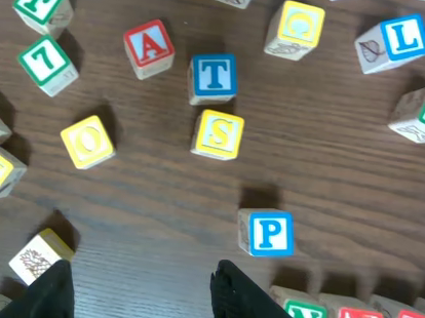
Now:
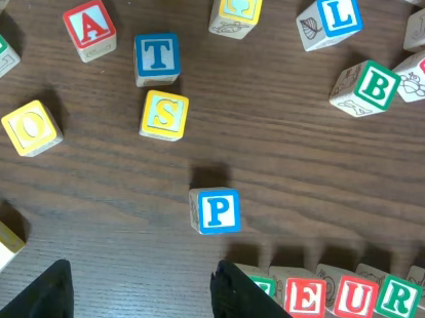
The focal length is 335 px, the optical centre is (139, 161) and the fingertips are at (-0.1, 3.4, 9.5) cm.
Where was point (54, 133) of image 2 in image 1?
[111, 148]
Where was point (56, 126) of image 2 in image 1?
[111, 141]
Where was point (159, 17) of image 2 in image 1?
[215, 38]
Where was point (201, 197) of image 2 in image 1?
[253, 218]
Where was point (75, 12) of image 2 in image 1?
[135, 32]
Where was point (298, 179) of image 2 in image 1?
[352, 204]
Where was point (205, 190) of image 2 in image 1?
[257, 211]
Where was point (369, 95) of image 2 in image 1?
out of view
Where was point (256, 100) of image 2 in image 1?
[310, 121]
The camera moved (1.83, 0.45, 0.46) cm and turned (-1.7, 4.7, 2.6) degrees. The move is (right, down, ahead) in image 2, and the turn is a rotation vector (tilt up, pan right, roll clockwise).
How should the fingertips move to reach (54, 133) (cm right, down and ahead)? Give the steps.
Same point in image 1: (111, 148)
Lens distortion: small
Without the rotation = (111, 148) rotated by (1.7, -4.7, -2.6) degrees = (82, 140)
Shift in x = 82 - 54 = 28 px
Pixels from centre = 82 - 139 = -57 px
Depth = (focal length × move right - pixels from centre × move ahead) / shift = (335 × 1.83 - (-57) × 0.46) / 28 = (613.05 - (-26.22)) / 28 = 639.27 / 28 = 22.8 cm
Right of the camera = (x - centre x) × depth / focal length = (54 - 139) × 22.8 / 335 = -5.8 cm
Down from the camera = (y - centre y) × depth / focal length = (133 - 161) × 22.8 / 335 = -1.9 cm
Offset = (right, down, depth) - fingertips = (-5.8, -1.9, 22.8) - (-0.1, 3.4, 9.5) = (-5.7, -5.3, 13.3) cm
Would the fingertips close on that exact spot? no
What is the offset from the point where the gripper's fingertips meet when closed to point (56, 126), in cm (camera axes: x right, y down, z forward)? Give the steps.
Same point in image 1: (111, 141)
Lens distortion: small
Without the rotation = (111, 141) rotated by (1.7, -4.7, -2.6) degrees = (82, 133)
Shift in x = 82 - 56 = 26 px
Pixels from centre = 82 - 139 = -57 px
Depth = (focal length × move right - pixels from centre × move ahead) / shift = (335 × 1.83 - (-57) × 0.46) / 26 = (613.05 - (-26.22)) / 26 = 639.27 / 26 = 24.6 cm
Right of the camera = (x - centre x) × depth / focal length = (56 - 139) × 24.6 / 335 = -6.1 cm
Down from the camera = (y - centre y) × depth / focal length = (126 - 161) × 24.6 / 335 = -2.6 cm
Offset = (right, down, depth) - fingertips = (-6.1, -2.6, 24.6) - (-0.1, 3.4, 9.5) = (-6.0, -6.0, 15.1) cm
Would the fingertips close on that exact spot? no
